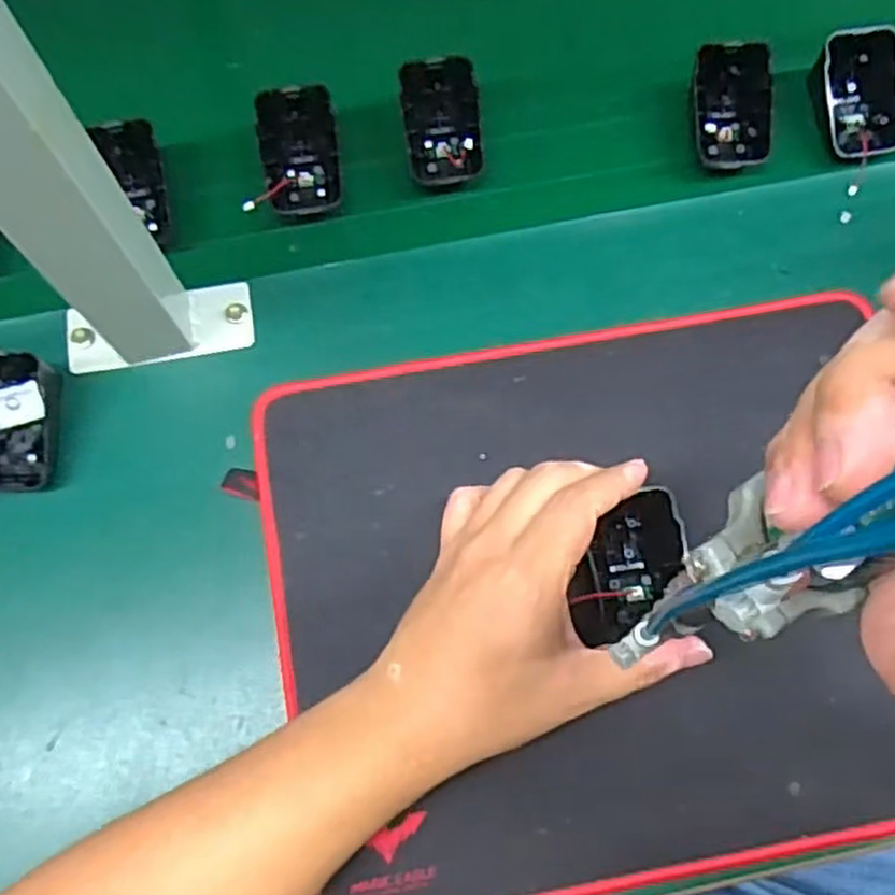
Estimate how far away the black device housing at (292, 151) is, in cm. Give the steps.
Opposite edges: (291, 87), (306, 217)
Physical size ≈ 7.5 cm
Size in pixels = √((306 − 291)² + (217 − 87)²) = 131 px
Focal length ≈ 810 px
Depth = focal length × physical size / size in pixels = 810 × 7.5 / 131 = 46.4 cm
